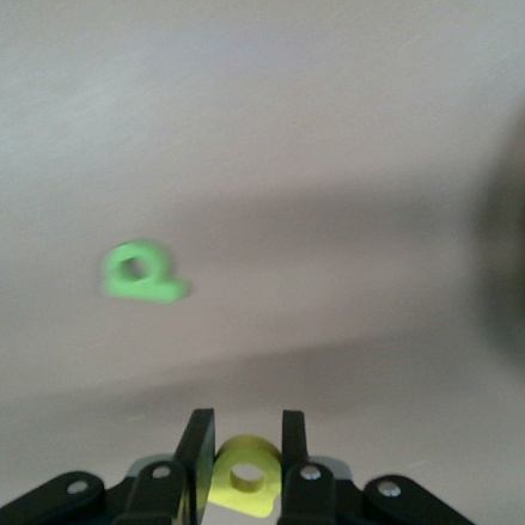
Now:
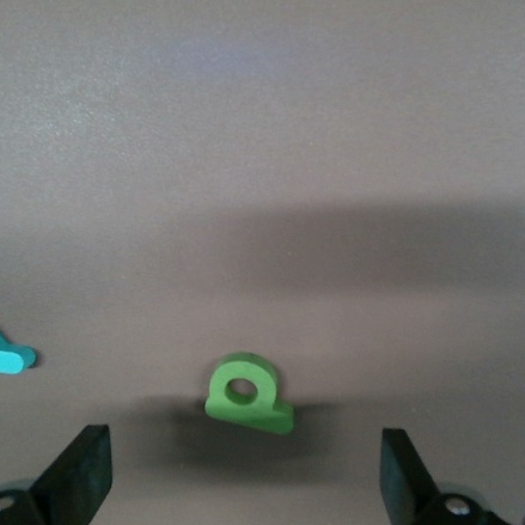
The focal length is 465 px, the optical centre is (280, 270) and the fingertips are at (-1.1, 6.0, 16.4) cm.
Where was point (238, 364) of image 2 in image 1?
[130, 246]
